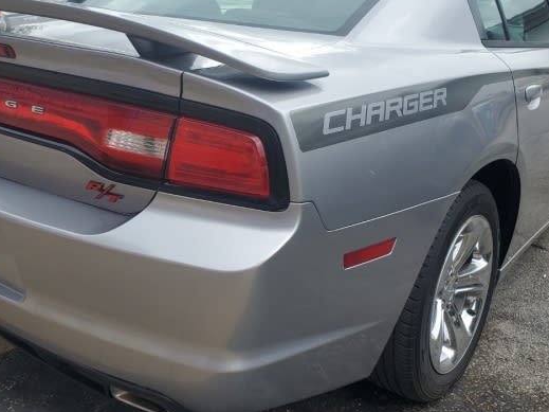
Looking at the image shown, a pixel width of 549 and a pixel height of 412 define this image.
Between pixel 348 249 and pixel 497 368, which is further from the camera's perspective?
pixel 497 368

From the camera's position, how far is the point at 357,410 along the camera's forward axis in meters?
2.30

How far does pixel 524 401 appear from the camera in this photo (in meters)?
2.40

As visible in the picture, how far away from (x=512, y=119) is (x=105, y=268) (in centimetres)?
144

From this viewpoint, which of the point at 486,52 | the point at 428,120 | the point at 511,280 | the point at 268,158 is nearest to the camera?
the point at 268,158

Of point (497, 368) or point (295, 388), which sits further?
point (497, 368)

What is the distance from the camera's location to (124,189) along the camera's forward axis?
1.67 m

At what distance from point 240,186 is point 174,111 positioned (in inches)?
9.0

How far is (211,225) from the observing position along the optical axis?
1569 mm

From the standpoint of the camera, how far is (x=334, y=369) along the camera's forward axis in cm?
186

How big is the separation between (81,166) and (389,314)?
2.92 ft

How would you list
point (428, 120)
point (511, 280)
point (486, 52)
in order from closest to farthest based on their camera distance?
1. point (428, 120)
2. point (486, 52)
3. point (511, 280)

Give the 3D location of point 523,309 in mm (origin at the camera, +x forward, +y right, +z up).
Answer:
(3086, 1058, -440)

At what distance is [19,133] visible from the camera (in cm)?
183

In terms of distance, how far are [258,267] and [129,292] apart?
31 cm

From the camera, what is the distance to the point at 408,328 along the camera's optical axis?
6.69ft

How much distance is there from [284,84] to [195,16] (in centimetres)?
98

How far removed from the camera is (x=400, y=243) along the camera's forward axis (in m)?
1.87

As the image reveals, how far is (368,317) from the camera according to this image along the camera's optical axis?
1863 millimetres

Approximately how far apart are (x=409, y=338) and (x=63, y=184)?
41.1 inches

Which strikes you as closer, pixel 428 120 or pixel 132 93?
pixel 132 93

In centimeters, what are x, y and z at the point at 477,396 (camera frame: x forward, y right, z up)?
(243, 68, -63)

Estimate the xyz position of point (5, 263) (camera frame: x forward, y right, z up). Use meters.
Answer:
(1.83, -0.69, -0.15)
